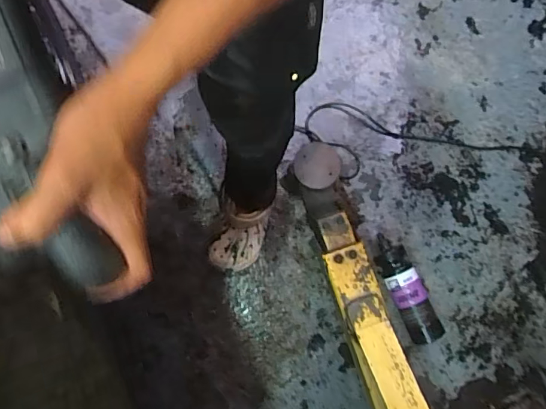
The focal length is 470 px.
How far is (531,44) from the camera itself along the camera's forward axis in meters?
1.340

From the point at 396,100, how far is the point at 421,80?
0.097 metres

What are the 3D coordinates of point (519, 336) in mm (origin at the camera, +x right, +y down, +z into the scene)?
(606, 326, 1165)

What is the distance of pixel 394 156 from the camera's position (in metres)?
1.264

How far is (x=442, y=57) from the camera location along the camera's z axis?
4.366ft

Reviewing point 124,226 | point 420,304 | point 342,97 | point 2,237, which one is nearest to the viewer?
point 2,237

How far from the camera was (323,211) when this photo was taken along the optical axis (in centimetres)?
111.8

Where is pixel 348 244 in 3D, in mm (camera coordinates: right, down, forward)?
(174, 93, 1089)

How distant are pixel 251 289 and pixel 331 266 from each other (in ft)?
0.745

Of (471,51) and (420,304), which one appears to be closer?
(420,304)

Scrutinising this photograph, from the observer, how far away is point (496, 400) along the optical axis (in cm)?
112.8

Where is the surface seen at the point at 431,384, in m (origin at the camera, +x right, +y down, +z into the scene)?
(0.390, 0.443, 1.166)

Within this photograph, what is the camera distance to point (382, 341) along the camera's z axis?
1016mm

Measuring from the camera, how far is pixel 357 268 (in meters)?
1.072

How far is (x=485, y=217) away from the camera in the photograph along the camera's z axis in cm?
122.7

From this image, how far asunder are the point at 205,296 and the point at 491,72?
1.008 metres

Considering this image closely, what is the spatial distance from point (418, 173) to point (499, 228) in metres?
0.247

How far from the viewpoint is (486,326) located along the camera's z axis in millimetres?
1172

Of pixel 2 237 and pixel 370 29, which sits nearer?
pixel 2 237

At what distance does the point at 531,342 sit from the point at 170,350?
874 millimetres

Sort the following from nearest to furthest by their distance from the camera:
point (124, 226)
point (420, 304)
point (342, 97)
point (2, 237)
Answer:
point (2, 237)
point (124, 226)
point (420, 304)
point (342, 97)

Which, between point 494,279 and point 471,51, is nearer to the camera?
point 494,279

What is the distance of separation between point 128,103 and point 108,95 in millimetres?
13
